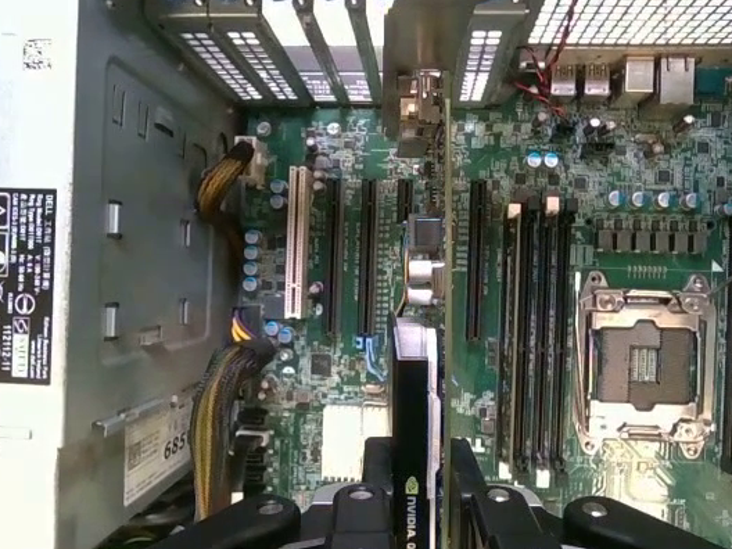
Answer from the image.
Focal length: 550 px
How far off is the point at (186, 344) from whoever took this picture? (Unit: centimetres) about 27.1 centimetres
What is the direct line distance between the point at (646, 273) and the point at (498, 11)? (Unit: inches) about 6.8 inches
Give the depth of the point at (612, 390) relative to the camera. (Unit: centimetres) about 30.0 centimetres
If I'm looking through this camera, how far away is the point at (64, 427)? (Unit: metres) about 0.183 metres
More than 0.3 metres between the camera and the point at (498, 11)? no
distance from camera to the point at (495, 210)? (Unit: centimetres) about 30.8 centimetres
